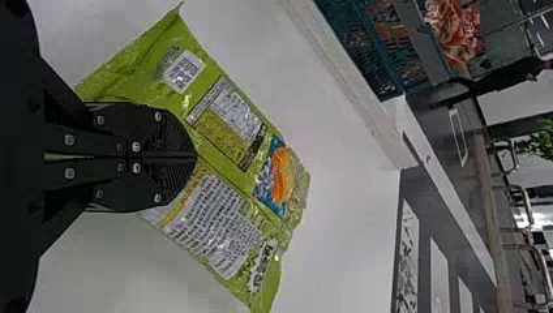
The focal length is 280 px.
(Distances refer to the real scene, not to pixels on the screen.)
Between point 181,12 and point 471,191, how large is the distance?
6.317 meters

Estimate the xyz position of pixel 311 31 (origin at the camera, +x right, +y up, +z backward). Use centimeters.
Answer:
(5.0, 20.6, -47.2)

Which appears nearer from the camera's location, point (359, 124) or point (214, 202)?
point (214, 202)

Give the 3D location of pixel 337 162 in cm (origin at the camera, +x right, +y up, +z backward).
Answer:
(9.1, -1.2, -46.2)

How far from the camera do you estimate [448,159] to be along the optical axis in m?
4.437

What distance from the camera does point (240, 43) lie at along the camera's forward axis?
0.357 meters

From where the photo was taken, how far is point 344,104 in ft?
1.735

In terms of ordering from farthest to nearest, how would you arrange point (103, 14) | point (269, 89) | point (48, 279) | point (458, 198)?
point (458, 198) > point (269, 89) > point (103, 14) > point (48, 279)

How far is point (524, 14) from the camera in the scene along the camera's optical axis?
7.519 m

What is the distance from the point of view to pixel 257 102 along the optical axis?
354mm

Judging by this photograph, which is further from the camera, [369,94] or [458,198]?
[458,198]

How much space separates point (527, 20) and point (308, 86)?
1023.4cm

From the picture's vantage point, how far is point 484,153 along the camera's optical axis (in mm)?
7009

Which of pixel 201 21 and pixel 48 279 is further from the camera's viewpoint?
pixel 201 21

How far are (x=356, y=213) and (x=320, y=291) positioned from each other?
0.512ft

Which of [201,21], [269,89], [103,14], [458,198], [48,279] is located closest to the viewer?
[48,279]

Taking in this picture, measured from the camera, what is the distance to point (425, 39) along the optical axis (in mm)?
495

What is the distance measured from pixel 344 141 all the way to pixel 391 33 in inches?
8.64

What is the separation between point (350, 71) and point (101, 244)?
17.83 inches

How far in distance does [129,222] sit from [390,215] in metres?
0.492

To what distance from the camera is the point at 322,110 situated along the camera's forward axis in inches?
18.37

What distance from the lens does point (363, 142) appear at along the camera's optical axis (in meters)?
0.550

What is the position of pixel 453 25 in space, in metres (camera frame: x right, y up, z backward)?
(0.309, 0.233, -0.503)
